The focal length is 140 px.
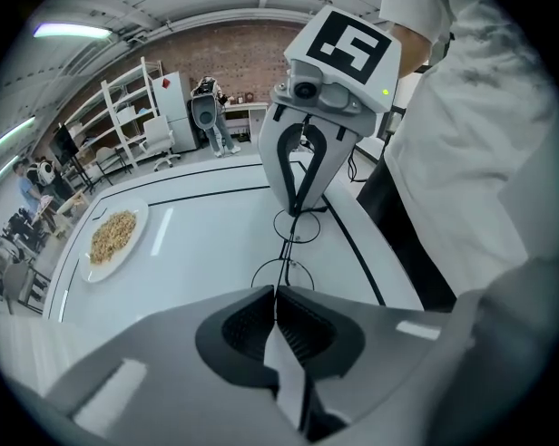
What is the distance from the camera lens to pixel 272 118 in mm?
112

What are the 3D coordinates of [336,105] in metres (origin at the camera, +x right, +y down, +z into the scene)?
(0.051, -0.104, 0.093)

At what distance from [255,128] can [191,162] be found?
4.654 ft

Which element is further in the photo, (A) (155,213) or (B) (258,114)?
(B) (258,114)

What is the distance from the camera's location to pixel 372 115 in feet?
0.31

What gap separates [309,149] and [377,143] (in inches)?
55.63

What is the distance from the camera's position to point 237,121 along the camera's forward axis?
2433 millimetres

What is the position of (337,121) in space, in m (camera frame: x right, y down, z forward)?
(0.055, -0.095, 0.105)

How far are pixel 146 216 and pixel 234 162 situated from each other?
202mm

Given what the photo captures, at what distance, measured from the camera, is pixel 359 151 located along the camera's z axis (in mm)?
2564

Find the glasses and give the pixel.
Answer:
(283,264)

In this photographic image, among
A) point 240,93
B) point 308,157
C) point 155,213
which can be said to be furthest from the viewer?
point 240,93

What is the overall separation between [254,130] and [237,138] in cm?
46.3

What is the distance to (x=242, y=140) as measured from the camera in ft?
8.52

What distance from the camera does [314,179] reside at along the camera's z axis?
129 millimetres

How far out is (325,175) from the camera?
126mm

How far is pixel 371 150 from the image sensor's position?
2268mm

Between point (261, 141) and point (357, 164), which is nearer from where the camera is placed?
point (261, 141)
